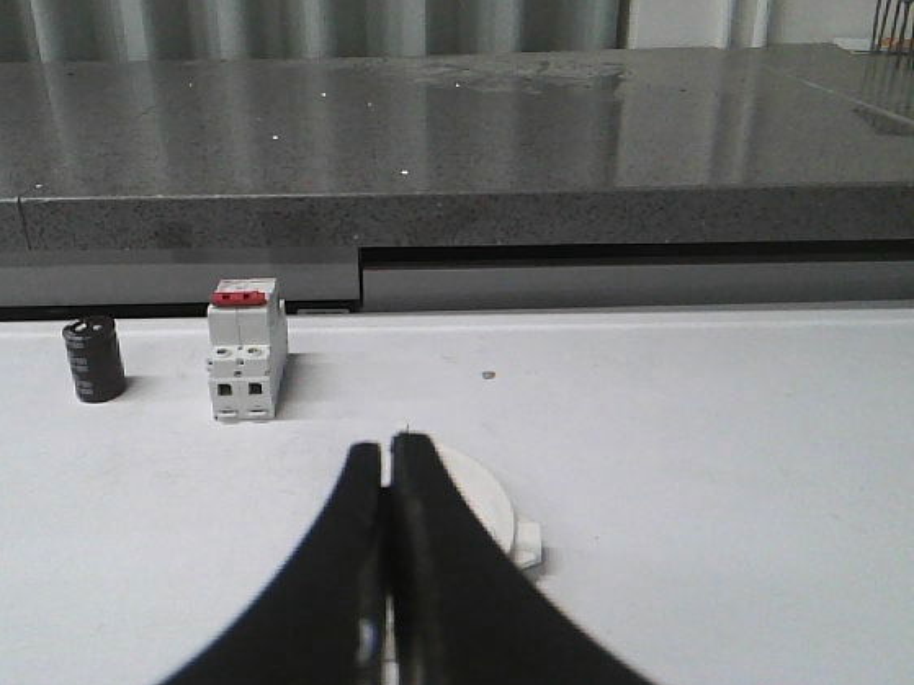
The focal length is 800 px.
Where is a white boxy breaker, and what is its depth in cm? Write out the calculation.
Pixel: (247, 350)
Edges: (247, 278), (247, 419)
Size in pixels = 419 − 278 = 141 px
True size ≈ 8.3 cm
Distance = focal length × true size / size in pixels = 800 × 8.3 / 141 = 47.1 cm
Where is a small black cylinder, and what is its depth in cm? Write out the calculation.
Pixel: (94, 360)
Edges: (86, 317), (104, 401)
Size in pixels = √((104 − 86)² + (401 − 317)²) = 86 px
True size ≈ 5.3 cm
Distance = focal length × true size / size in pixels = 800 × 5.3 / 86 = 49.3 cm
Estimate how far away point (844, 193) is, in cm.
54.1
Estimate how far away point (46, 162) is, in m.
0.629
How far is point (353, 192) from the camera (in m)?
0.552
